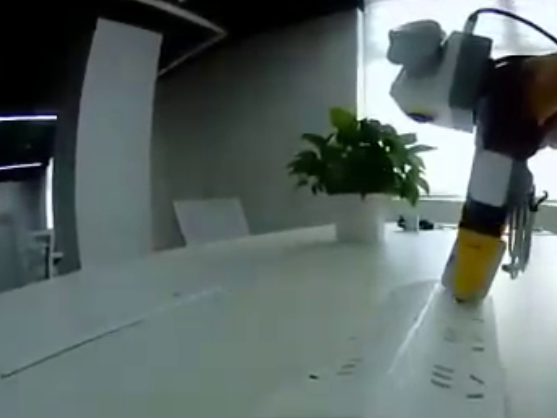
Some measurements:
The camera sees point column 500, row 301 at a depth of 28cm.
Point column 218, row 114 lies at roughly 314cm from the camera.
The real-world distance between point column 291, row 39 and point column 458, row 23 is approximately 138cm.
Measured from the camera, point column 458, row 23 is 216cm away.
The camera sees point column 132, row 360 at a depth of 22cm.
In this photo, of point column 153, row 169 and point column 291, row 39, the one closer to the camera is point column 291, row 39.
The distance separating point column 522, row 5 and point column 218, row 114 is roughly 275cm.
